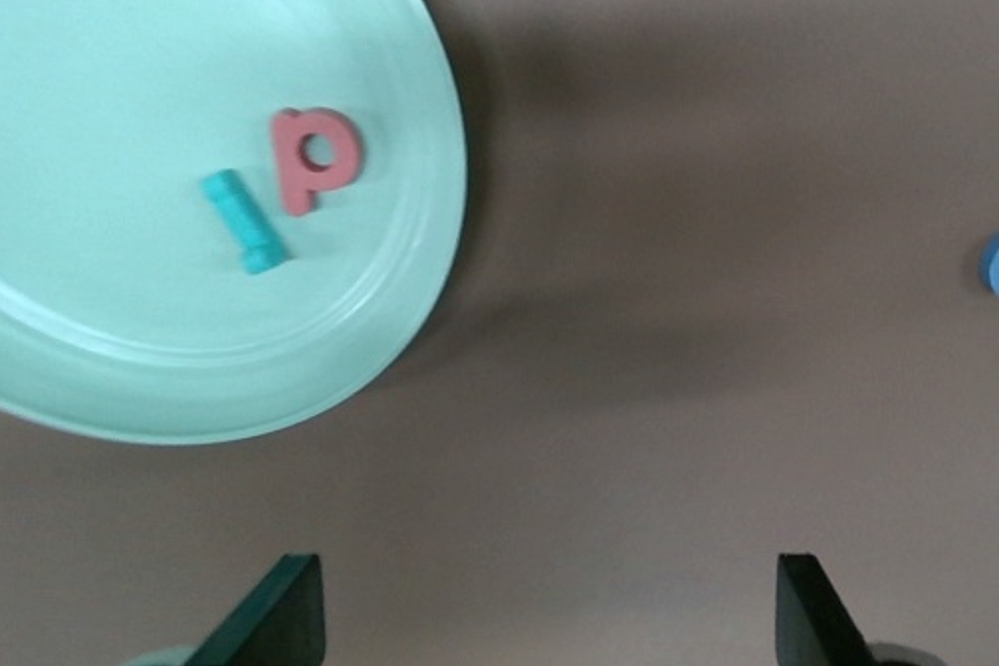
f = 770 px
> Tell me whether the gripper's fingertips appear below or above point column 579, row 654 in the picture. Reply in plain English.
In the picture, the gripper's fingertips are above point column 579, row 654.
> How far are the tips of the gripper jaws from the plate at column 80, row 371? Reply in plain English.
The gap is 0.184 m.
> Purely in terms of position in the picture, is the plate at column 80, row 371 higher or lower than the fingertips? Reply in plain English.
In the picture, the plate at column 80, row 371 appears higher than the fingertips.
